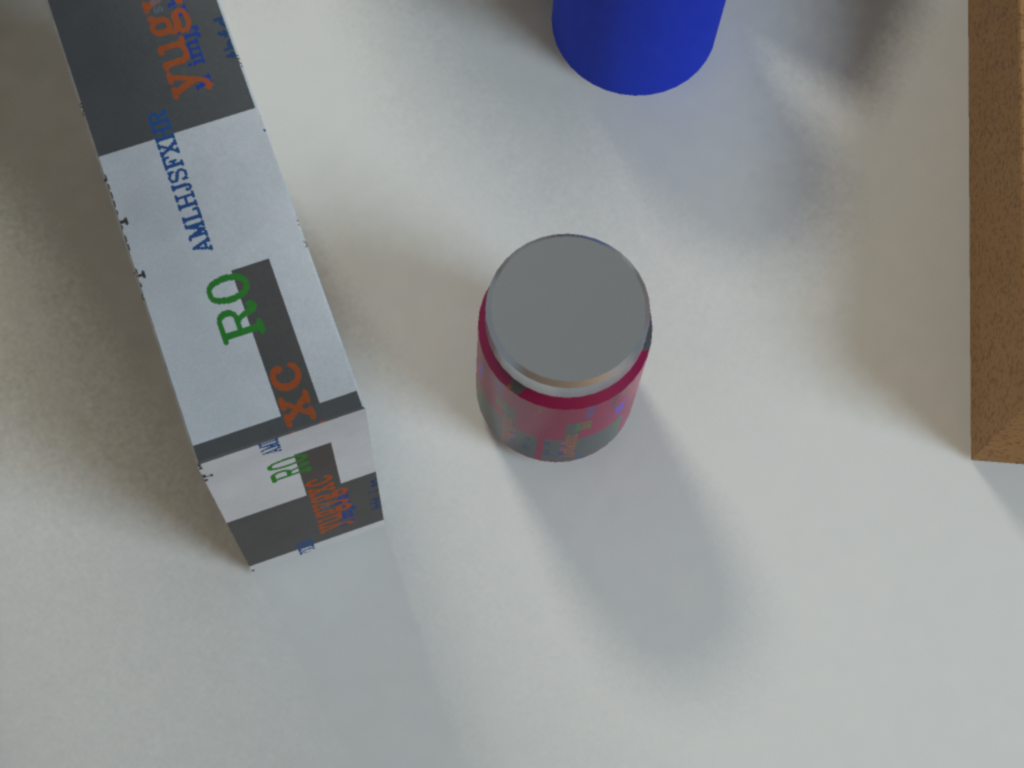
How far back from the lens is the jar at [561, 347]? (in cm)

64.8 centimetres.

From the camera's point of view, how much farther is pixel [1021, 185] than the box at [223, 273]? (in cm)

11.5 centimetres.

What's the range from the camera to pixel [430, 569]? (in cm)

72.1 centimetres.

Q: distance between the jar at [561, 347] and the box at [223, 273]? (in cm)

13.2 centimetres.

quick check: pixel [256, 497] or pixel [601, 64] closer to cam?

Pixel [256, 497].

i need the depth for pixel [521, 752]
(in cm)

69.9 centimetres.

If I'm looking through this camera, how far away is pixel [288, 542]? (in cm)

69.5 centimetres.

